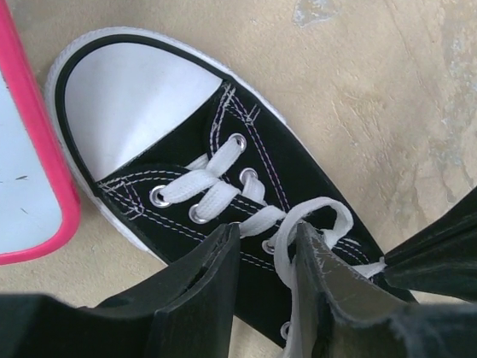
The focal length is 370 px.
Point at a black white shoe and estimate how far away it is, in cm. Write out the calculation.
Position in the image: (191, 161)
Edges: (86, 34), (291, 288)
Size in pixels = sqrt((291 - 86)^2 + (288 - 34)^2) = 326 px
Real size: about 13.4 cm
Distance from the camera = focal length * real size / size in pixels = 370 * 13.4 / 326 = 15.2 cm
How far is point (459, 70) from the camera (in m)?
0.252
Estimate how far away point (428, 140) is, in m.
0.238
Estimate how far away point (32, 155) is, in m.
0.109
